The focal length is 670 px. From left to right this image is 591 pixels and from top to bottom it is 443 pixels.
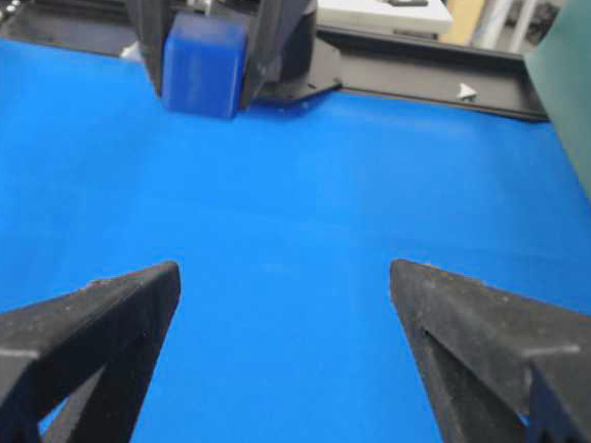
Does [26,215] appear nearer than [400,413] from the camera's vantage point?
No

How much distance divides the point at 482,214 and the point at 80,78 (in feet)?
1.437

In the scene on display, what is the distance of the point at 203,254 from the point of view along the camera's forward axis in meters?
0.544

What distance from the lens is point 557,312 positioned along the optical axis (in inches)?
4.15

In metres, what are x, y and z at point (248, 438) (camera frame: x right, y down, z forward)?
(-0.030, 0.139, 0.423)

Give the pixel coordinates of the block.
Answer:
[204, 63]

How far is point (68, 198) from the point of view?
56.7 cm

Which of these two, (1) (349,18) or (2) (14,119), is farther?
(1) (349,18)

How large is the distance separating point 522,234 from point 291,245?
0.748 feet

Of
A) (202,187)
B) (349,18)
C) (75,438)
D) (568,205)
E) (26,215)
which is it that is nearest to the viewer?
(75,438)

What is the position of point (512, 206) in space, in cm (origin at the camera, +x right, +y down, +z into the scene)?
(21.6, -1.5, 66.3)

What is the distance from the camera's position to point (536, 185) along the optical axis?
2.295ft

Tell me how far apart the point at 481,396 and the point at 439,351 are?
12 mm

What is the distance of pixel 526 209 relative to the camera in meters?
0.664

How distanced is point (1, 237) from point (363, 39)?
550 millimetres

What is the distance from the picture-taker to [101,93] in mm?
695

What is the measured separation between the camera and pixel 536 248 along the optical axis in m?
0.621

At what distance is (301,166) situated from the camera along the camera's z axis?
65.7 centimetres
